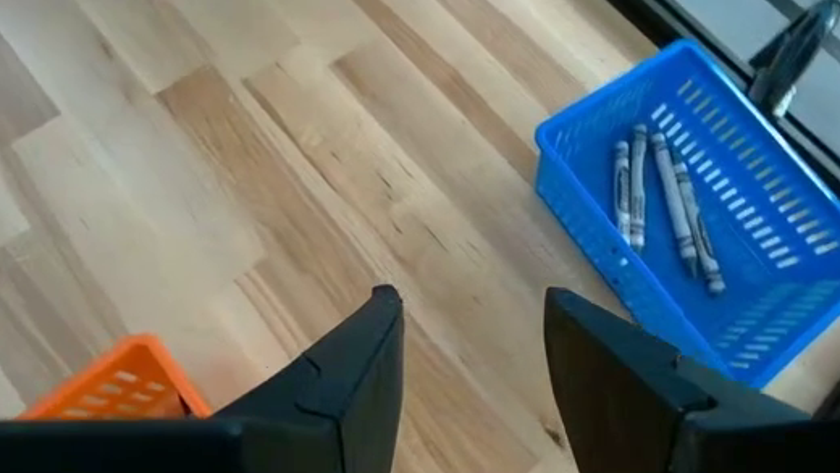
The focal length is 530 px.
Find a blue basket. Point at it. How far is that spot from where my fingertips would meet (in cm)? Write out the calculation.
Where the fingertips would meet: at (484, 308), depth ≈ 10.9 cm
Blue basket: at (585, 204), depth ≈ 25.2 cm
Ahead = object depth - fingertip depth = 25.2 - 10.9 = 14.3 cm
Right of the fingertips ≈ 6.2 cm
Down from the fingertips ≈ -2.6 cm
Distance = √(ahead² + right² + down²) = √(14.3² + 6.2² + (-2.6)²) = 15.8 cm
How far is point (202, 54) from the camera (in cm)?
31.0
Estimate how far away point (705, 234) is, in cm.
30.0
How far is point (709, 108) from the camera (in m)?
0.289
